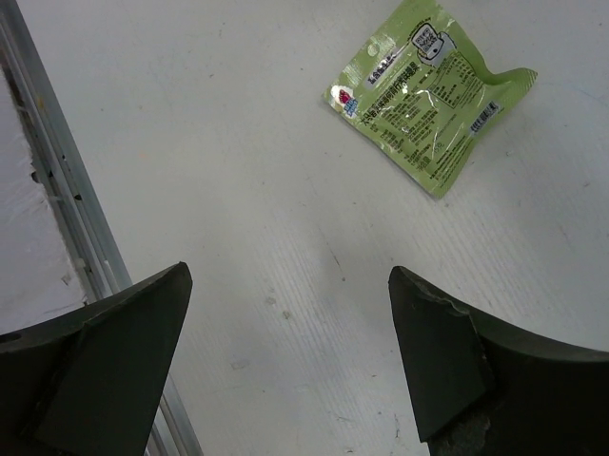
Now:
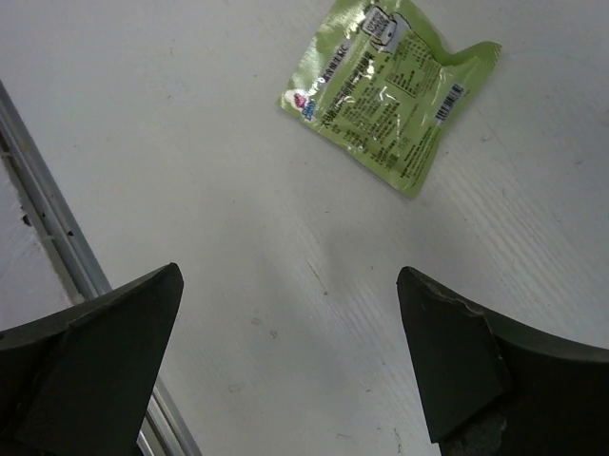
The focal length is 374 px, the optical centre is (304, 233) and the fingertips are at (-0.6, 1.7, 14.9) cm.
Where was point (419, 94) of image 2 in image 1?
[458, 106]
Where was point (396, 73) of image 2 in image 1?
[437, 85]
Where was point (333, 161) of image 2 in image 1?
[367, 156]
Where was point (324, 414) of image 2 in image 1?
[326, 397]
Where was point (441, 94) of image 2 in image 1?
[478, 108]
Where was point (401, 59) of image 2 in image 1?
[444, 73]
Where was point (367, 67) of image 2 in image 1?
[411, 77]
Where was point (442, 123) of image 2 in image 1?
[474, 134]
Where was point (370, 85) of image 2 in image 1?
[412, 92]
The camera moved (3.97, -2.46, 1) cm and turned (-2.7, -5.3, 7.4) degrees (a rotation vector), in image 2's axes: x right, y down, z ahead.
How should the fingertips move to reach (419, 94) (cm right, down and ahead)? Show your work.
Same point in image 1: (458, 106)
Lens distortion: small
With the camera's turn undone = (458, 106) rotated by (2.7, 5.3, -7.4) degrees = (483, 58)
Disparity in x = 483 - 419 = 64 px
Pixels from centre = 483 - 304 = 179 px
Depth = (focal length × move right - pixels from centre × move ahead) / disparity = (374 × 3.97 - 179 × 1) / 64 = (1484.78 - 179) / 64 = 1305.78 / 64 = 20.4 cm
Right of the camera = (x - centre x) × depth / focal length = (419 - 304) × 20.4 / 374 = 6.3 cm
Down from the camera = (y - centre y) × depth / focal length = (94 - 233) × 20.4 / 374 = -7.6 cm
From the fingertips = (right, down, depth) - fingertips = (6.3, -7.6, 20.4) - (-0.6, 1.7, 14.9) = (6.9, -9.3, 5.5) cm
Between the fingers? no
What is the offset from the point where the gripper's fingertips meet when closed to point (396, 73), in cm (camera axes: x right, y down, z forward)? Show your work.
Same point in image 1: (437, 85)
Lens distortion: small
With the camera's turn undone = (437, 85) rotated by (2.7, 5.3, -7.4) degrees = (458, 39)
Disparity in x = 458 - 396 = 62 px
Pixels from centre = 458 - 304 = 154 px
Depth = (focal length × move right - pixels from centre × move ahead) / disparity = (374 × 3.97 - 154 × 1) / 62 = (1484.78 - 154) / 62 = 1330.78 / 62 = 21.5 cm
Right of the camera = (x - centre x) × depth / focal length = (396 - 304) × 21.5 / 374 = 5.3 cm
Down from the camera = (y - centre y) × depth / focal length = (73 - 233) × 21.5 / 374 = -9.2 cm
From the fingertips = (right, down, depth) - fingertips = (5.3, -9.2, 21.5) - (-0.6, 1.7, 14.9) = (5.9, -10.9, 6.6) cm
Between the fingers? no
